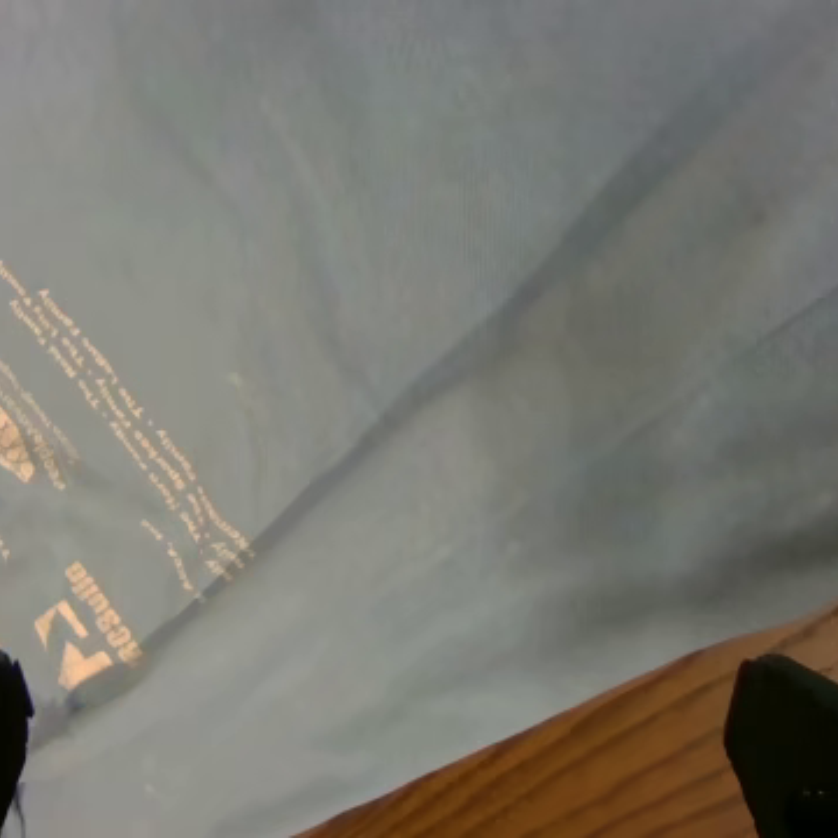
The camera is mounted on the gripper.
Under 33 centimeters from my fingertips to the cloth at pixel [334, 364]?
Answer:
yep
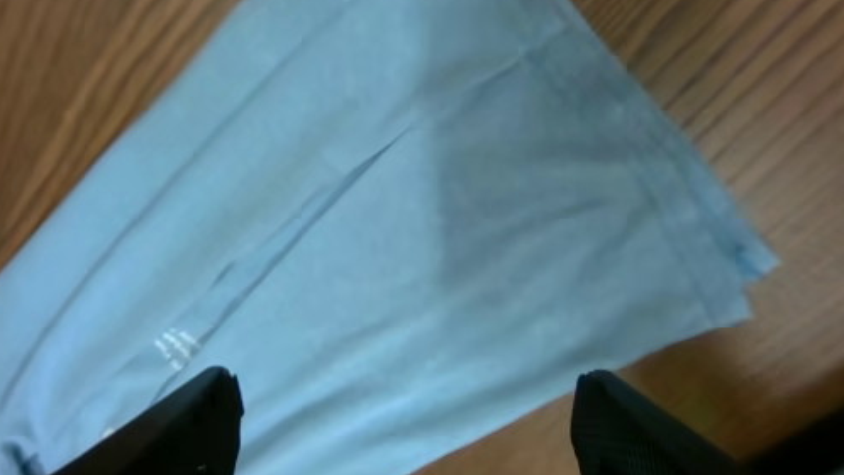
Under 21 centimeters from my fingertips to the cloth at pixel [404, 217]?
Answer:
yep
